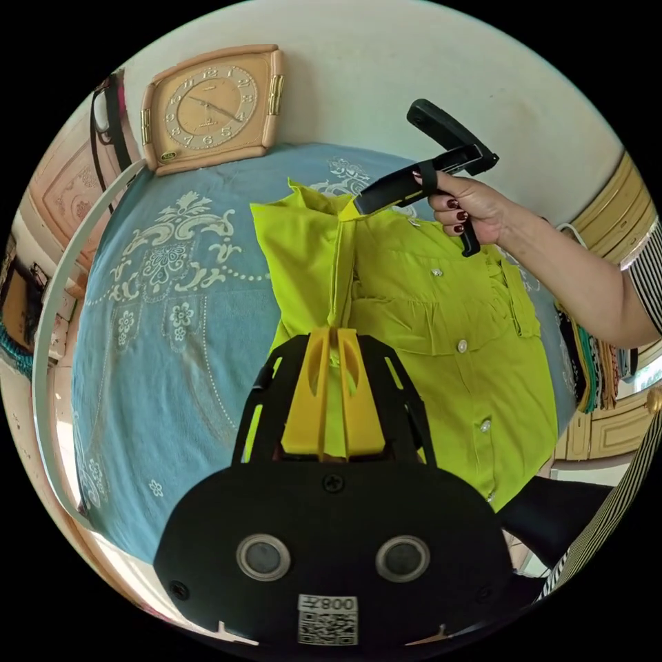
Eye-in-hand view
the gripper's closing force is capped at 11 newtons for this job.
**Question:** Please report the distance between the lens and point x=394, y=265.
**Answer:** about 240 millimetres

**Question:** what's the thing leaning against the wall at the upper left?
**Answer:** it's a clock with a tan frame.

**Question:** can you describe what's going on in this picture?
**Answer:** a bright lime-green garment with buttons down the front is spread on a blue patterned cloth, and a gripper with yellow fingers is at the near side of it. a person's hand with dark nail polish is holding another black gripper tool at the far side of the garment. a clock leans against the wall in the background.

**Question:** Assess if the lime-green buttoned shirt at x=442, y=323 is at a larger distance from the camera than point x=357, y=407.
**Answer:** yes

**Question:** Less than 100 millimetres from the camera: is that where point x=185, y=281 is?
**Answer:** no

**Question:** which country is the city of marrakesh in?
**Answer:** marrakesh is in morocco.

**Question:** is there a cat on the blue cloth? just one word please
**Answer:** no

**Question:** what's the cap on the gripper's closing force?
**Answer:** 11 newtons

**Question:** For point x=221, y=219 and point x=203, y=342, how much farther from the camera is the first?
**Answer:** about 63 millimetres

